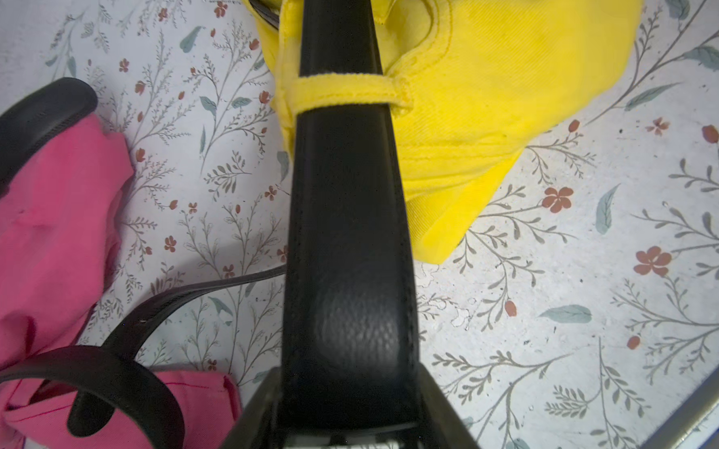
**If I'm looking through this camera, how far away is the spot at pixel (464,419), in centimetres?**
19.9 centimetres.

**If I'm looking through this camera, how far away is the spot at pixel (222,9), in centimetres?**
27.1 centimetres.

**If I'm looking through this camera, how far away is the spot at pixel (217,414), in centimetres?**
24.5 centimetres.

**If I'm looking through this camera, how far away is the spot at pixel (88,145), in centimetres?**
25.3 centimetres.

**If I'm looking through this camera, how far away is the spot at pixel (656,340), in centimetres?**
17.4 centimetres.

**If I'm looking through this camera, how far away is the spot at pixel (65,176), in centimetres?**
24.6 centimetres.

